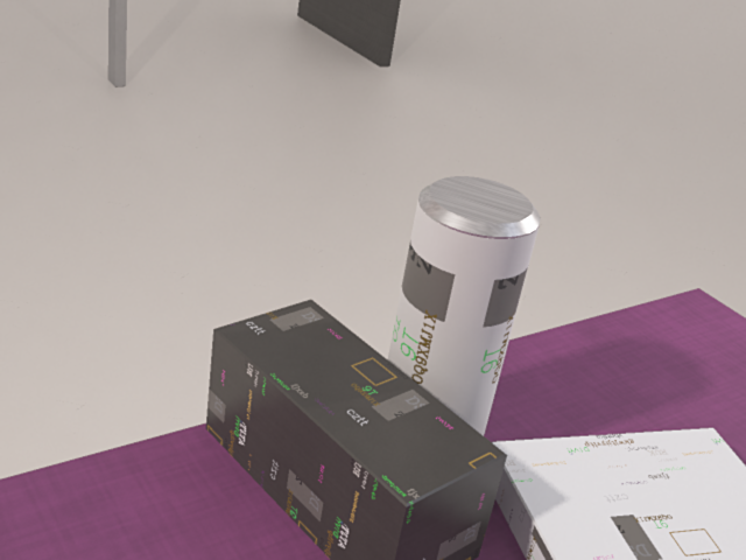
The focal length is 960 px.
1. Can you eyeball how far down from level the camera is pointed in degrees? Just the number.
30
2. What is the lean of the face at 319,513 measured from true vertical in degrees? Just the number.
0
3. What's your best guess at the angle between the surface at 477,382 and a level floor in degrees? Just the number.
90
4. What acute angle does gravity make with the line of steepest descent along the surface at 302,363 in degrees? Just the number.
90
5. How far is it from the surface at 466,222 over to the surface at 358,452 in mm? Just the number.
102
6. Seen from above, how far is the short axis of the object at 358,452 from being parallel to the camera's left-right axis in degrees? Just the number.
45
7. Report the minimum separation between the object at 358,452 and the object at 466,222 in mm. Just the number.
8
